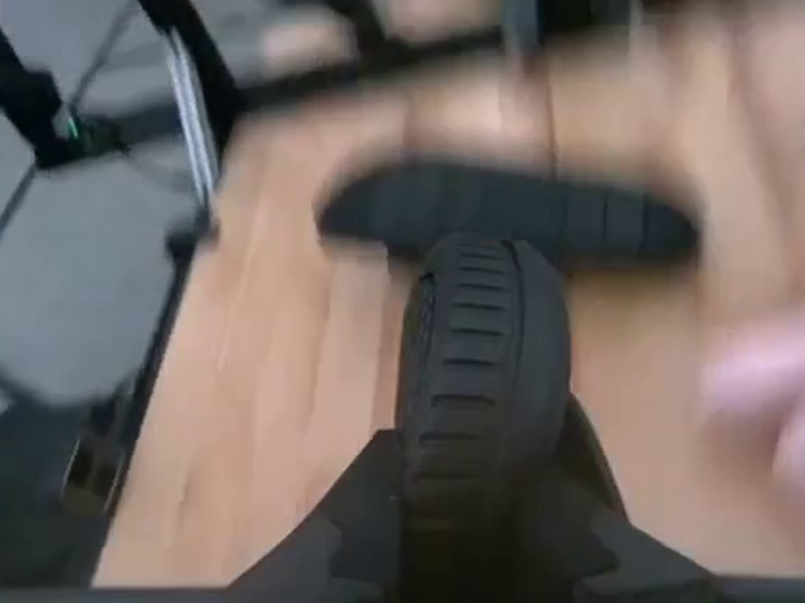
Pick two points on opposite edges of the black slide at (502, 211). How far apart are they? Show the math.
True size ≈ 24.0 cm
Endpoints: (330, 202), (691, 221)
Size in the image = √((691 - 330)² + (221 - 202)²) = 361 px
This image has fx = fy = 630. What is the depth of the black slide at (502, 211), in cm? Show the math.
Depth = focal length · true size / size in the image = 630 · 24.0 / 361 = 41.9 cm
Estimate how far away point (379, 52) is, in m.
0.638
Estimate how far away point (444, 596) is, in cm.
8.1
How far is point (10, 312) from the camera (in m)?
2.140
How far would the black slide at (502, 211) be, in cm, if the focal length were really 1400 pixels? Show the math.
Depth = focal length · true size / size in the image = 1400 · 24.0 / 361 = 93.1 cm
